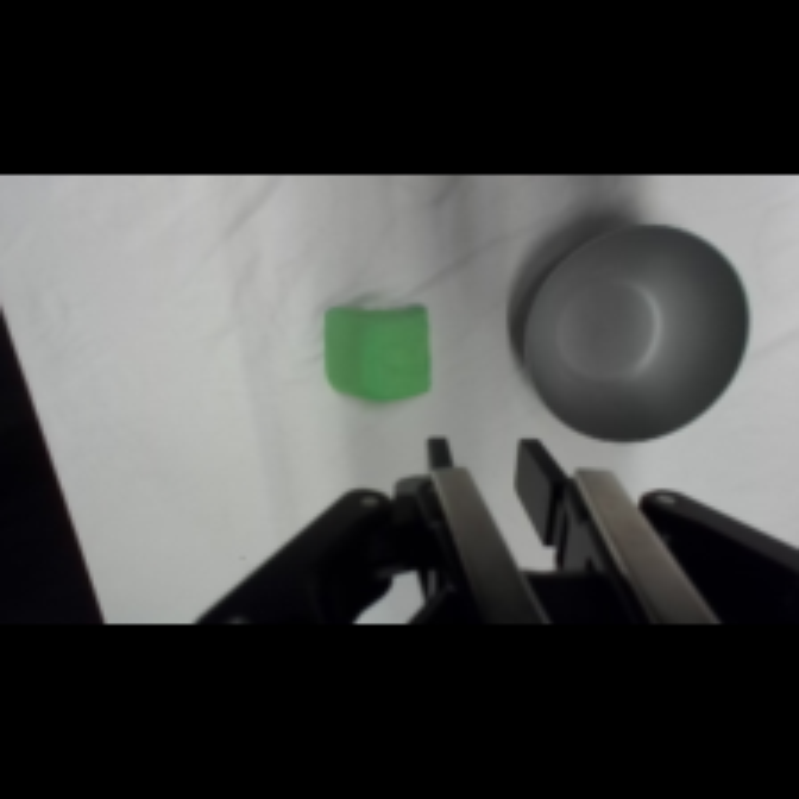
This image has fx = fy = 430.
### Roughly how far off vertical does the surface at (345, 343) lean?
Around 52°.

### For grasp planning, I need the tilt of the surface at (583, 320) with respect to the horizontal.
Around 1°.

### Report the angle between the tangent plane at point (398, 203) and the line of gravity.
Around 90°.

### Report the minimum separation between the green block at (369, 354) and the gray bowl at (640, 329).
Around 0.086 metres.

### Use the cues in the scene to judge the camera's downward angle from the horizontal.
Around 75°.

